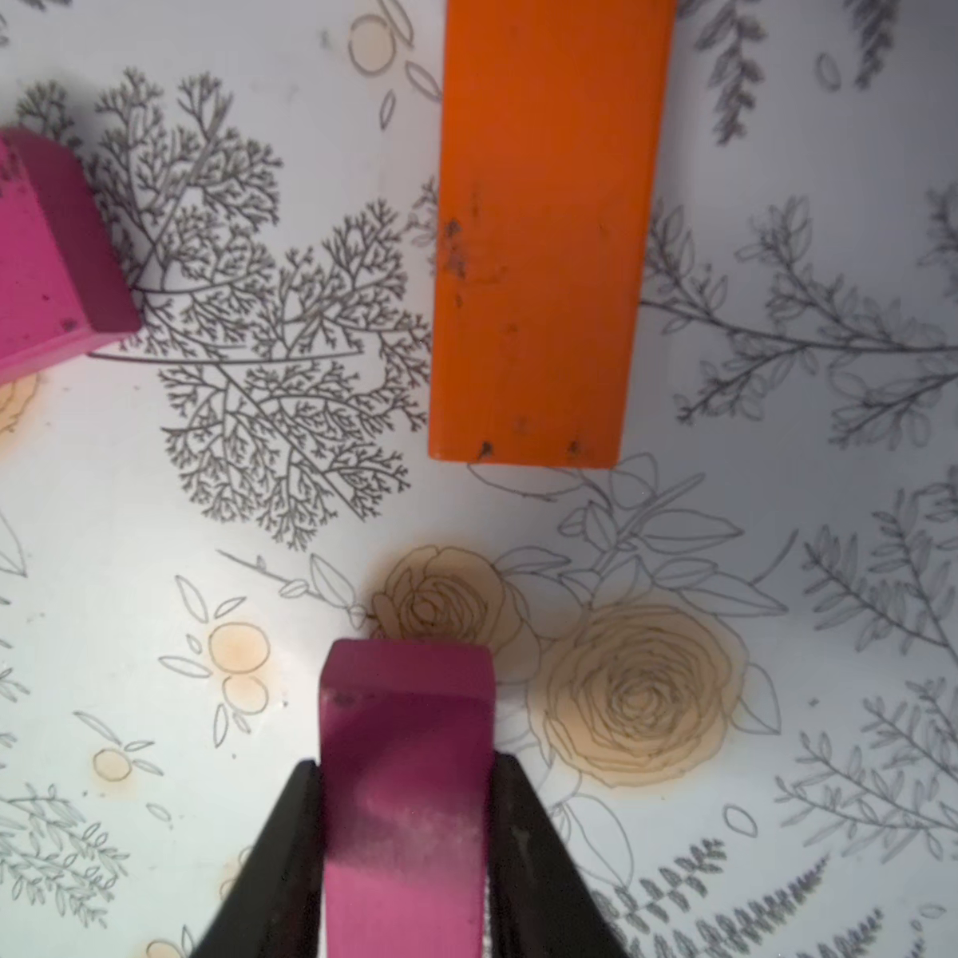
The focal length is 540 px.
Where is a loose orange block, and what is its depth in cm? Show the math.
Pixel: (548, 233)
Endpoints: (437, 225), (646, 235)
Size in pixels = sqrt((646 - 437)**2 + (235 - 225)**2) = 209 px
True size ~ 2.9 cm
Depth = focal length * true size / size in pixels = 540 * 2.9 / 209 = 7.5 cm
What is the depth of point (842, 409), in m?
0.091
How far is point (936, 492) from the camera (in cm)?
9.3
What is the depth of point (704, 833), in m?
0.112
